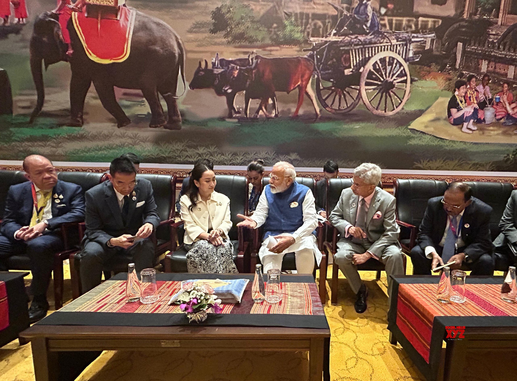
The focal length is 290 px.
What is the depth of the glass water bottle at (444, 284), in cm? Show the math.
Endpoints: (444, 267), (443, 302)
Real span ≈ 20.6 cm
Span in the image = √((444 − 443)² + (302 − 267)²) = 35 px
Distance from the camera = focal length × real span ÷ span in the image = 290 × 20.6 ÷ 35 = 170.7 cm
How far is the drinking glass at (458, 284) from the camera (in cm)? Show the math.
Endpoints: (458, 269), (457, 302)
Real span ≈ 19.0 cm
Span in the image = √((458 − 457)² + (302 − 269)²) = 33 px
Distance from the camera = focal length × real span ÷ span in the image = 290 × 19.0 ÷ 33 = 167.0 cm
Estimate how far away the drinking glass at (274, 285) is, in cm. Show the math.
Endpoints: (273, 268), (273, 302)
Real span ≈ 20.9 cm
Span in the image = 302 − 268 = 34 px
Distance from the camera = focal length × real span ÷ span in the image = 290 × 20.9 ÷ 34 = 178.3 cm
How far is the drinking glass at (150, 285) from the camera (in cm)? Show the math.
Endpoints: (149, 268), (149, 303)
Real span ≈ 20.4 cm
Span in the image = 303 − 268 = 35 px
Distance from the camera = focal length × real span ÷ span in the image = 290 × 20.4 ÷ 35 = 169.0 cm
